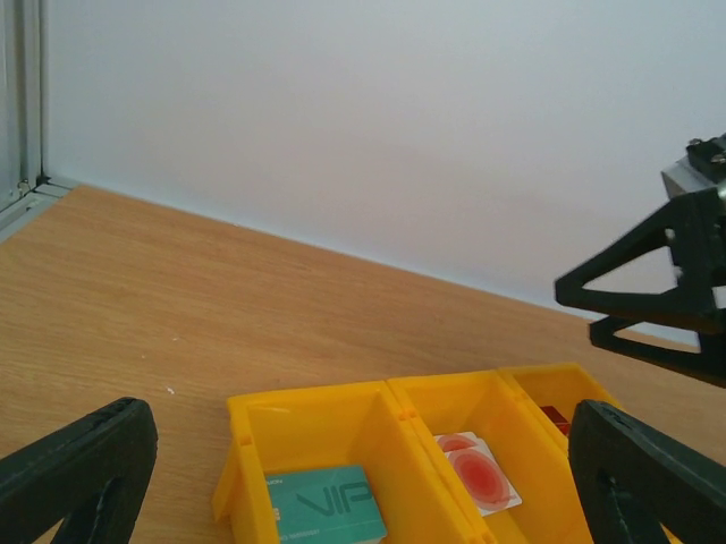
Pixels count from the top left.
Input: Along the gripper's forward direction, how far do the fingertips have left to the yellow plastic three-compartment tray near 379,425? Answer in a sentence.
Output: To be level with the yellow plastic three-compartment tray near 379,425, the gripper must still advance 0.165 m.
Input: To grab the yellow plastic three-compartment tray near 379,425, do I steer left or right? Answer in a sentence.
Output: Relative to my fingers, the yellow plastic three-compartment tray near 379,425 is on my right.
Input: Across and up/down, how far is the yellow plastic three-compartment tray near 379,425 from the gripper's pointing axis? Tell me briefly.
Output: Shift 0.011 m to the right and 0.167 m down.
